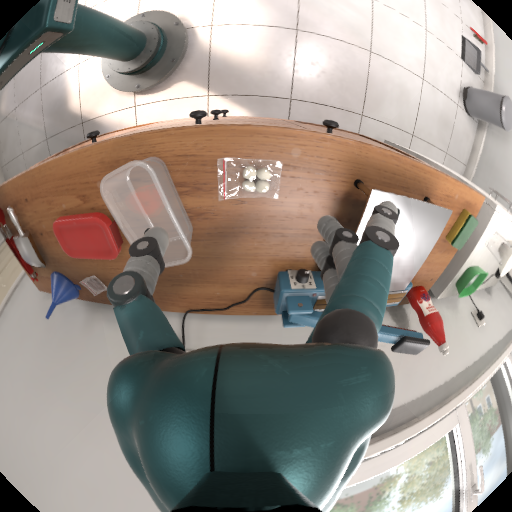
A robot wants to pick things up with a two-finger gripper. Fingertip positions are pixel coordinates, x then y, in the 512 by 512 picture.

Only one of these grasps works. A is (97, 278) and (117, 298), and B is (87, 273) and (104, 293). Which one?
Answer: B

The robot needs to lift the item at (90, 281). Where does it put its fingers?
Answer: [[88, 275], [102, 291]]

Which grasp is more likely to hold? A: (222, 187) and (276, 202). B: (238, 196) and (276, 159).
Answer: B

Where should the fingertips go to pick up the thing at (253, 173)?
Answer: [[234, 175], [277, 180]]

